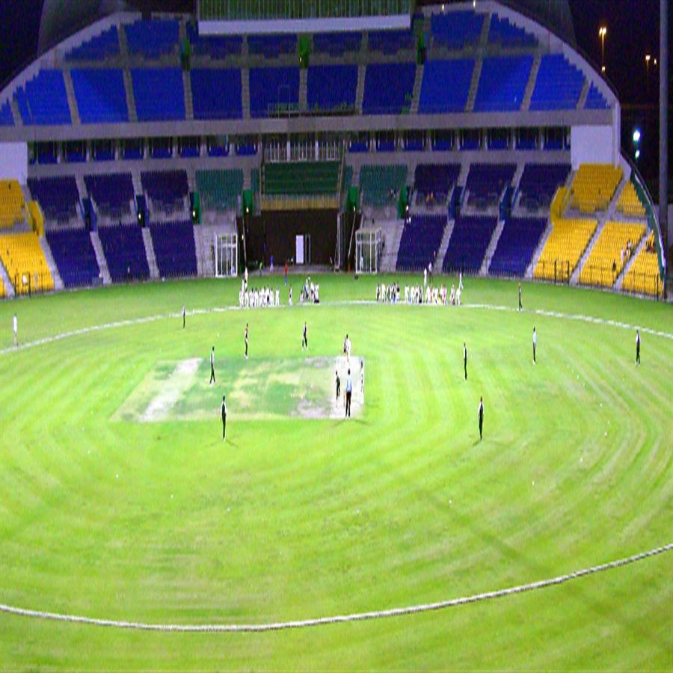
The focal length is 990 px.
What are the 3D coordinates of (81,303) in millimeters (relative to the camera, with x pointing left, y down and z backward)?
(16033, -2042, -62156)

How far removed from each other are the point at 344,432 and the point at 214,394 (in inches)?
289

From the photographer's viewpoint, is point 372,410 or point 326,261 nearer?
point 372,410

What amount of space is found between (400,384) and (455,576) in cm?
1749

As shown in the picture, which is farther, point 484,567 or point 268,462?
point 268,462

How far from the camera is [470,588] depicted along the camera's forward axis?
69.5 feet

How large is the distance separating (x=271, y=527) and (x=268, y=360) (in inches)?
760

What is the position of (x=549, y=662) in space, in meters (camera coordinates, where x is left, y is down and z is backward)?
(-3.89, 5.96, -18.11)

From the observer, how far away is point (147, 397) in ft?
124

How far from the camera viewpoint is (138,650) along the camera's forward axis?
19.0 m

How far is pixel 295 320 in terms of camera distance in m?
54.0

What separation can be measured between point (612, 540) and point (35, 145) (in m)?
64.9

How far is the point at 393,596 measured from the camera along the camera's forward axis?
20.9 m

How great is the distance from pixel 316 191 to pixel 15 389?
142 feet

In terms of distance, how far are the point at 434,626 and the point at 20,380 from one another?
26.5 m

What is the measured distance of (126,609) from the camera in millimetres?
20641

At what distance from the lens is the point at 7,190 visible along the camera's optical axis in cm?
7481

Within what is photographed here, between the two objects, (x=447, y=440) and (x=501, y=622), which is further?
(x=447, y=440)

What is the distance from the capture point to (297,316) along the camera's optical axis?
55.4m

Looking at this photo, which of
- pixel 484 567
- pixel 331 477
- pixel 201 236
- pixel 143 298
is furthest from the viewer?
pixel 201 236

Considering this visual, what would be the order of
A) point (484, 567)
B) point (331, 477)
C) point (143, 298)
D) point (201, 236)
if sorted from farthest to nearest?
point (201, 236) → point (143, 298) → point (331, 477) → point (484, 567)

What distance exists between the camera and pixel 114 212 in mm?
76062

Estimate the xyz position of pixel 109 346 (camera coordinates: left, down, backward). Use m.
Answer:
(10.95, 0.49, -47.78)
